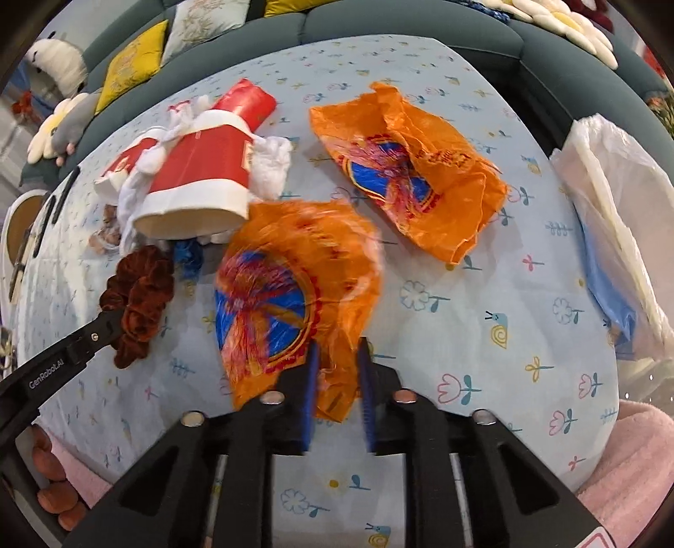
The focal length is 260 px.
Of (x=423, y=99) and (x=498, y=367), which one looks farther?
(x=423, y=99)

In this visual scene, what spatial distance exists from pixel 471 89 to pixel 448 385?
27.4cm

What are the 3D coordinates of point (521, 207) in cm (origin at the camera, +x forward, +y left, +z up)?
(14.1, -12.4, 5.2)

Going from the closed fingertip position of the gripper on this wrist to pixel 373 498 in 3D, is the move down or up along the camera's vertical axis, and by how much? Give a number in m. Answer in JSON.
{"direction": "down", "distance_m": 0.077}

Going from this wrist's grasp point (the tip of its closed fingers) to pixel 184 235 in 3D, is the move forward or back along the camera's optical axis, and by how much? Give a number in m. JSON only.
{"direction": "forward", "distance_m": 0.019}

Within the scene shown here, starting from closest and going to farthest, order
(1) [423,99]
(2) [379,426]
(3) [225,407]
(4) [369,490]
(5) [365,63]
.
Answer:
1. (2) [379,426]
2. (4) [369,490]
3. (3) [225,407]
4. (1) [423,99]
5. (5) [365,63]

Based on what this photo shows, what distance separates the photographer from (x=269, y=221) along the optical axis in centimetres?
12.8

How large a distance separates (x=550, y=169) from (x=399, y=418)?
0.22m

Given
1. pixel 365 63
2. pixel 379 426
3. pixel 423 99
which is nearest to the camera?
pixel 379 426

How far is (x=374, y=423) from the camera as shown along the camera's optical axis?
71 millimetres

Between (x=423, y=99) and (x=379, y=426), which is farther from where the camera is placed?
(x=423, y=99)

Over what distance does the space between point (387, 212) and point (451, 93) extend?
177 mm

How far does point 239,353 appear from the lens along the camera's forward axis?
127 mm

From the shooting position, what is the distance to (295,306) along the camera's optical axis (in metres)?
0.13

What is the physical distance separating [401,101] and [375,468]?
0.23m

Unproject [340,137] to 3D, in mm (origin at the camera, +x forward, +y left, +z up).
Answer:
(168, -1, 105)

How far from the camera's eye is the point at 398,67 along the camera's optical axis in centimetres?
21.6

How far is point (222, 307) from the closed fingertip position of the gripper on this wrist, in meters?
0.07

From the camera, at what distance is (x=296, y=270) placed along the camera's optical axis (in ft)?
0.41

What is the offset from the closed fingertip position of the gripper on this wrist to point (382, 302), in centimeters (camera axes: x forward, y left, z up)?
(0.9, -2.2, 2.7)

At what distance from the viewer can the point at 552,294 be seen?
0.12m

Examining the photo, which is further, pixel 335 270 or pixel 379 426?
pixel 335 270

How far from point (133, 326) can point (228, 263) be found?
0.09 meters

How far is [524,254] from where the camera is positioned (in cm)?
13.1

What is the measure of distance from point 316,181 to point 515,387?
0.18 m

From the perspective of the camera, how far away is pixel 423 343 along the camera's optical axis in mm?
127

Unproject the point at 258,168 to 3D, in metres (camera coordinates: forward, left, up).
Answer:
(0.155, 0.053, 0.076)
